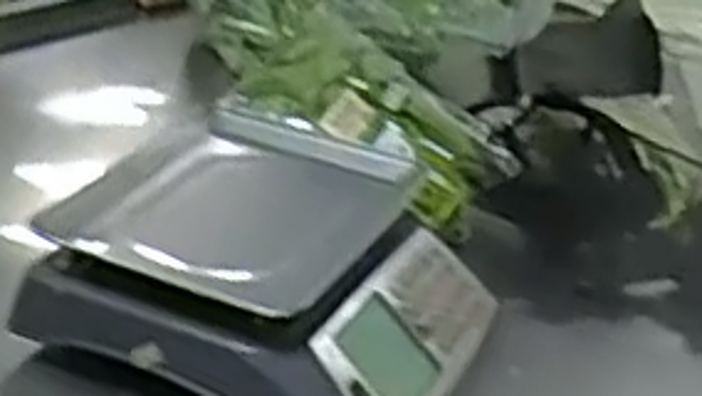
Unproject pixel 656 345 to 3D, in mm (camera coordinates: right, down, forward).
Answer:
(287, 139, 1319)

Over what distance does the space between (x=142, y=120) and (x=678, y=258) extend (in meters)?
0.69

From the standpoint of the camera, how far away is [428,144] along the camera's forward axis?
1411mm

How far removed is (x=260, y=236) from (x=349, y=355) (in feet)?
0.65

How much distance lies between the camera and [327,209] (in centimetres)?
126.5

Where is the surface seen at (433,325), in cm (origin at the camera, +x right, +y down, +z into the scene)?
(7.1, 10.9, 119.1)

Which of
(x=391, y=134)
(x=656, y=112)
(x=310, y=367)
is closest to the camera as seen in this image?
(x=310, y=367)

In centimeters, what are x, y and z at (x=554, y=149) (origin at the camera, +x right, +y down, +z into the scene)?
(21.8, -5.1, 150.8)

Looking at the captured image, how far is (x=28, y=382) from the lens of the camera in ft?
3.57

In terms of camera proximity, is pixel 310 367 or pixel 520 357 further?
pixel 520 357

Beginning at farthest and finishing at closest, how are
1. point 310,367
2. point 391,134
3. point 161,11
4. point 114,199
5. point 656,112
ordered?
point 161,11 > point 656,112 > point 391,134 > point 114,199 > point 310,367

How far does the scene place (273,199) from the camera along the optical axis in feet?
4.09

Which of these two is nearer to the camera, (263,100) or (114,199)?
(114,199)

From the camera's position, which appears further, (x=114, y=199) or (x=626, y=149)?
(x=626, y=149)

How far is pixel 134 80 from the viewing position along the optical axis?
1.77 m

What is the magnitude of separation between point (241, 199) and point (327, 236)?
3.54 inches

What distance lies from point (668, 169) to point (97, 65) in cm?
71.9

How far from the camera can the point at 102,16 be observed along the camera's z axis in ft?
6.17

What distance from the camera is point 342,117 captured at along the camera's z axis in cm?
138.7

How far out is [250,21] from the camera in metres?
1.72

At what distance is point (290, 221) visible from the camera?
1.25 metres

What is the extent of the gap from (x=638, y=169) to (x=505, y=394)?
376mm

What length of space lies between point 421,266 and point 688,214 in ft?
1.26
